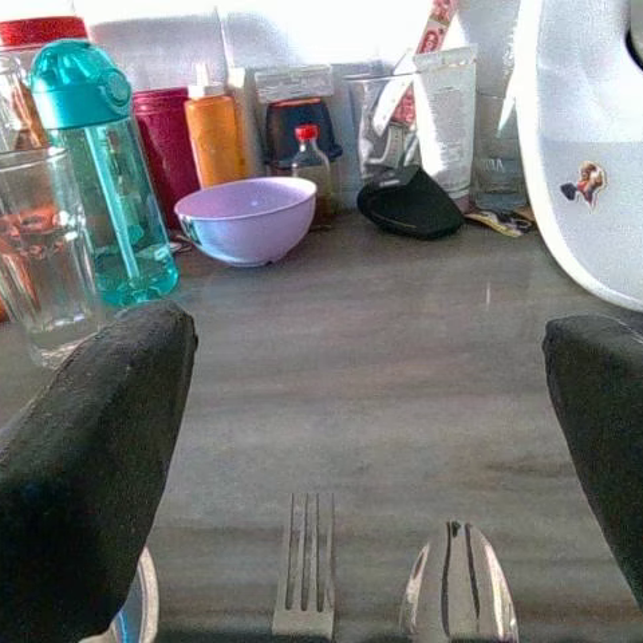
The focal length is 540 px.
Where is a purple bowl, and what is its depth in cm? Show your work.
Position in the image: (247, 224)
Edges: (186, 233), (312, 212)
Size in pixels = √((312 − 186)² + (233 − 212)²) = 128 px
Real size ≈ 11.7 cm
Depth = focal length × real size ÷ size in pixels = 540 × 11.7 ÷ 128 = 49.4 cm
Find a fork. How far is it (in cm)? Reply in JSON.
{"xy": [303, 612], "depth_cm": 19.8}
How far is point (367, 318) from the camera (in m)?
0.408
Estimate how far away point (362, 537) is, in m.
0.226
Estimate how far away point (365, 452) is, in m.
0.275
